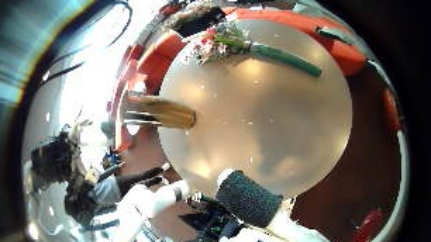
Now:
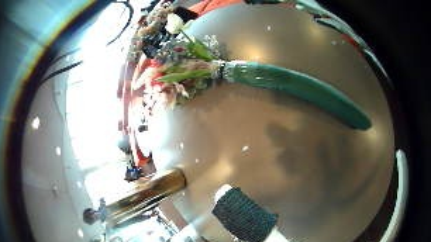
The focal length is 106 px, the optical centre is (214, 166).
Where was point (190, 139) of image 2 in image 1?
[213, 82]
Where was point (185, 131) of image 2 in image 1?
[209, 77]
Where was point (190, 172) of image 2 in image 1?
[205, 108]
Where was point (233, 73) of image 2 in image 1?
[256, 49]
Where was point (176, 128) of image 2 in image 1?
[200, 77]
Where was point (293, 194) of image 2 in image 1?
[287, 107]
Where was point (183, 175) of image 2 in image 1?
[195, 113]
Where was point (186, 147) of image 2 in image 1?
[207, 88]
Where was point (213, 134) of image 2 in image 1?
[234, 77]
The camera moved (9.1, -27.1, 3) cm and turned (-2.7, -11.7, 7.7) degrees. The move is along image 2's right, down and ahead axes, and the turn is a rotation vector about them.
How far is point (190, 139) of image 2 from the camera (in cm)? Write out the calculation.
In image 1: (213, 82)
Lens distortion: too large to triangulate
Depth by eye ≈ 30.7 cm
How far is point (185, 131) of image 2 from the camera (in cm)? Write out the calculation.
In image 1: (209, 77)
Lens distortion: too large to triangulate
Depth by eye ≈ 31.2 cm
